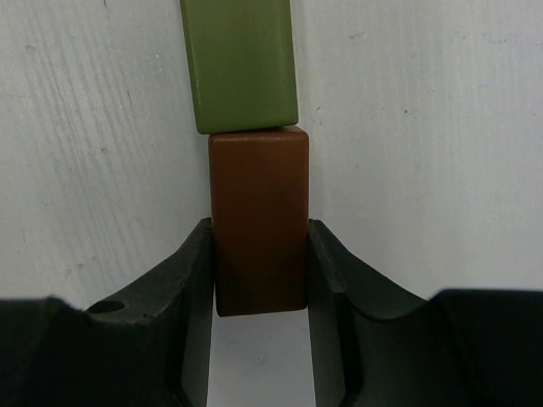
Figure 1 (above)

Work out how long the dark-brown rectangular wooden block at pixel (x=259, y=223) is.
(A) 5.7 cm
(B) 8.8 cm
(A) 5.7 cm
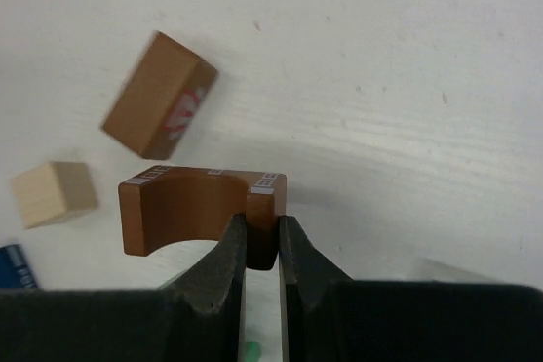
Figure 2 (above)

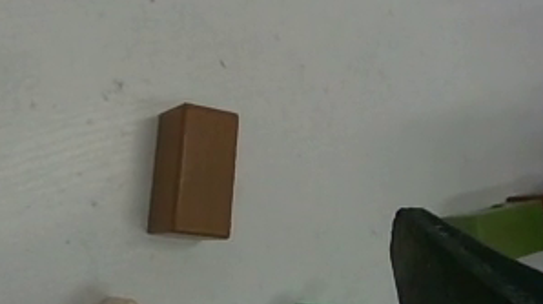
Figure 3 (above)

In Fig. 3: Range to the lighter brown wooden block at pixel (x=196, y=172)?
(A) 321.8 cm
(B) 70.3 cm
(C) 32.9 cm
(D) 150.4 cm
(C) 32.9 cm
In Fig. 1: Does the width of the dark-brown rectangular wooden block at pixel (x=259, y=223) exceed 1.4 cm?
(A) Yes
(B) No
(A) Yes
